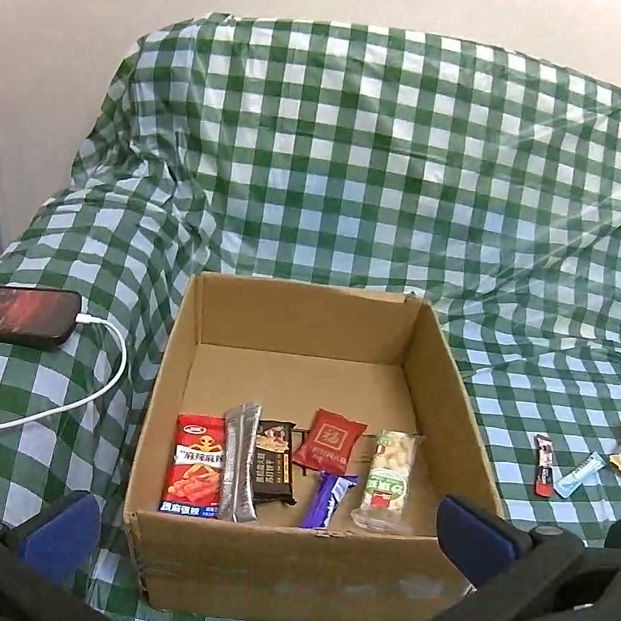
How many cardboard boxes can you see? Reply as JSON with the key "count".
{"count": 1}
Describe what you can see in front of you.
An open cardboard box holding several packaged snacks sits on a green and white checked cloth, with a phone on a white cable to the left and a few small packets to the right.
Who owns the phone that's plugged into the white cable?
Can't tell from the photo.
